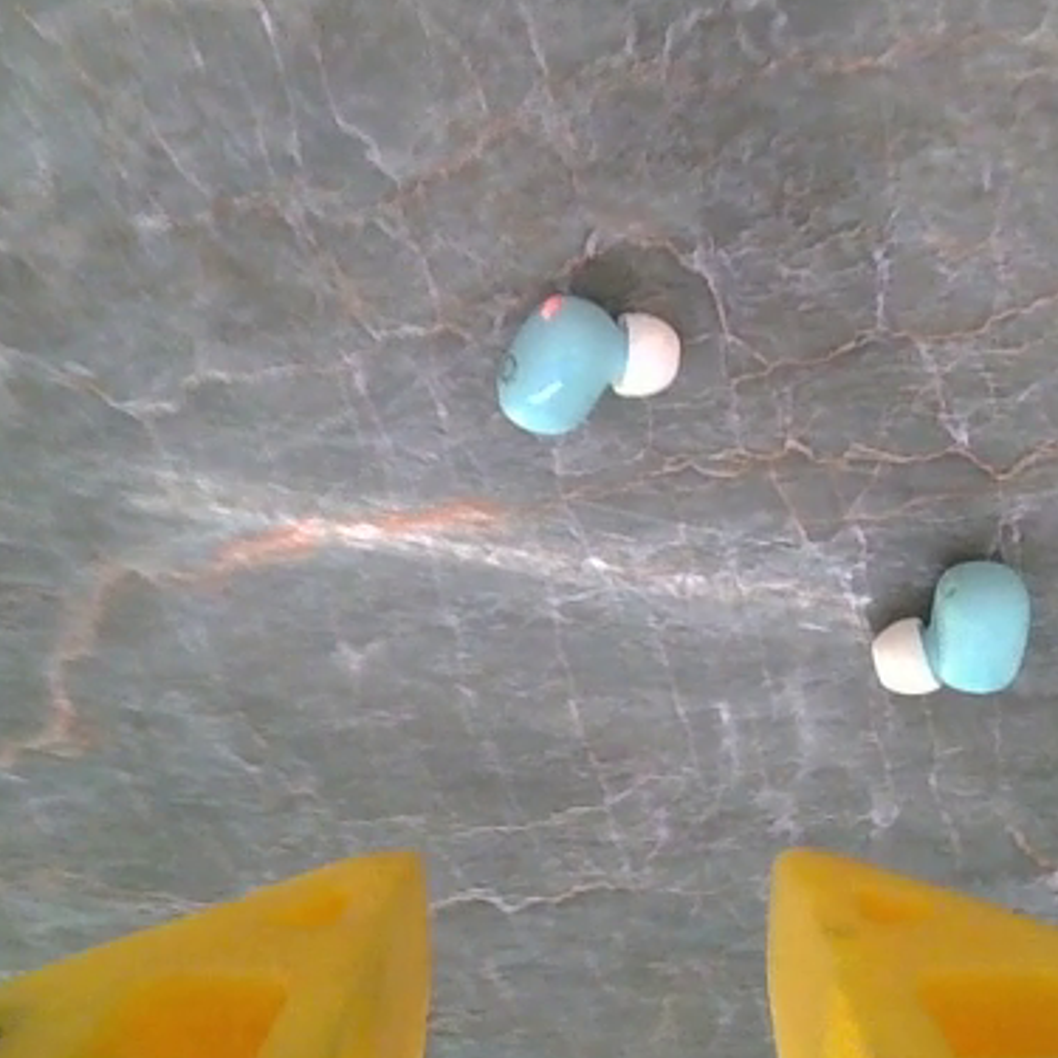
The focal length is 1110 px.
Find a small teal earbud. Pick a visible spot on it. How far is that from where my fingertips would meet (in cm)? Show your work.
Where the fingertips would meet: at (599, 902), depth ≈ 9.3 cm
Small teal earbud: at (969, 650), depth ≈ 17.1 cm
Ahead = object depth − fingertip depth = 17.1 − 9.3 = 7.8 cm
Right of the fingertips ≈ 5.8 cm
Down from the fingertips ≈ -1.0 cm
Straight-line distance = √(ahead² + right² + down²) = √(7.8² + 5.8² + (-1.0)²) = 9.8 cm
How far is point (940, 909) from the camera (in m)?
0.078
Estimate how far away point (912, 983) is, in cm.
6.8
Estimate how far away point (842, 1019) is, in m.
0.069
